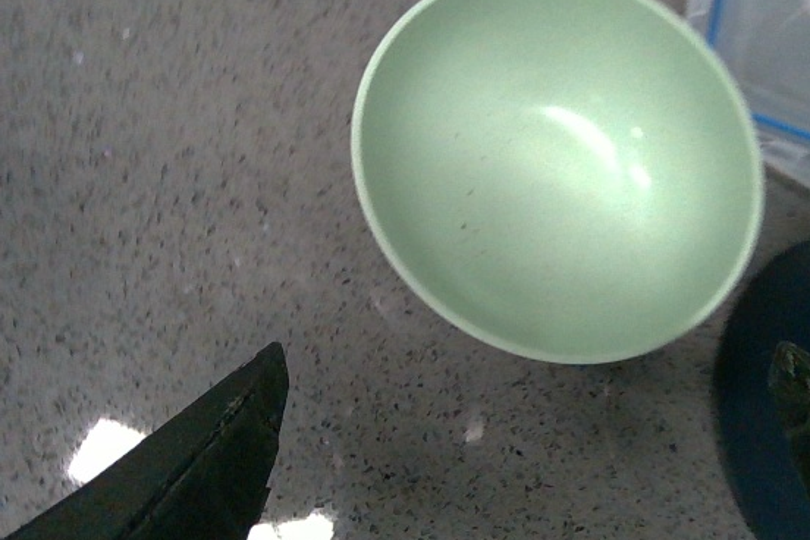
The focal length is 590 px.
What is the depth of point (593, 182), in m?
0.230
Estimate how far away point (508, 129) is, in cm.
22.7
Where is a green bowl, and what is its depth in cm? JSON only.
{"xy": [558, 162], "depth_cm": 23.0}
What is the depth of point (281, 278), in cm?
21.0
